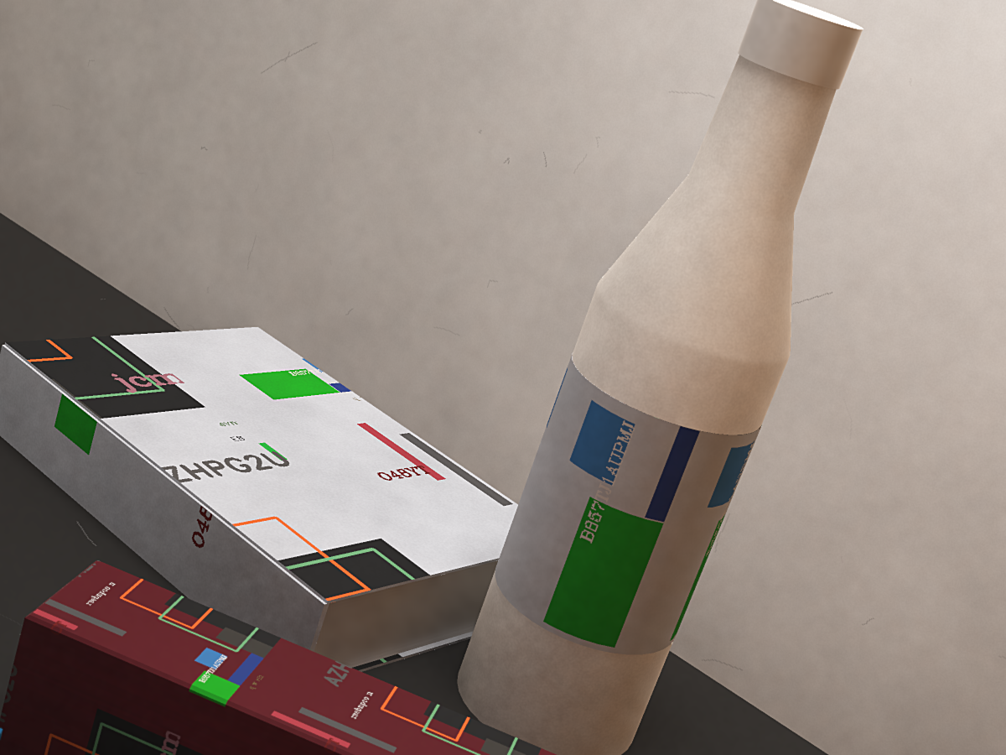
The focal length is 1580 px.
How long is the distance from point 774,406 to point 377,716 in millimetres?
414

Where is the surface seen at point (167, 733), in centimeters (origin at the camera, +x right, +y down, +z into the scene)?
(-8.0, 8.5, 37.8)

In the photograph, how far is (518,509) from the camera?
485 millimetres

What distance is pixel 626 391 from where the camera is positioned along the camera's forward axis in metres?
0.446

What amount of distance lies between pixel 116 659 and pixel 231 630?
34 mm

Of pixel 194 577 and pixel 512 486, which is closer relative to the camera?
pixel 194 577

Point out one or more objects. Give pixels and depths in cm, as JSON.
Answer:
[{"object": "book", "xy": [261, 486], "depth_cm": 51.7}]

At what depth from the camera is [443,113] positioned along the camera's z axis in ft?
2.822

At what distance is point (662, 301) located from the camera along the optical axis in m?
0.439

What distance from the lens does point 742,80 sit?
434 mm

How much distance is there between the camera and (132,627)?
15.28 inches

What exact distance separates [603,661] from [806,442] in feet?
1.013

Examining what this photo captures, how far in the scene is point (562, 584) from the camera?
1.528 ft

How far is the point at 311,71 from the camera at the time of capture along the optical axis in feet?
2.994

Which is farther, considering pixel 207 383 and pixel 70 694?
pixel 207 383

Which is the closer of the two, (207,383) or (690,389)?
(690,389)

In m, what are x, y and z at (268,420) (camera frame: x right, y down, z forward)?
(-0.084, 0.015, 0.566)

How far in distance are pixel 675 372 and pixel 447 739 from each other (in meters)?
0.121
